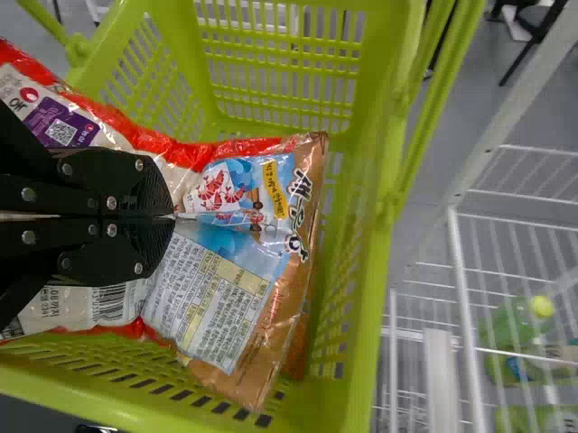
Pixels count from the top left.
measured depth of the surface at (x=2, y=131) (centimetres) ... 9.4
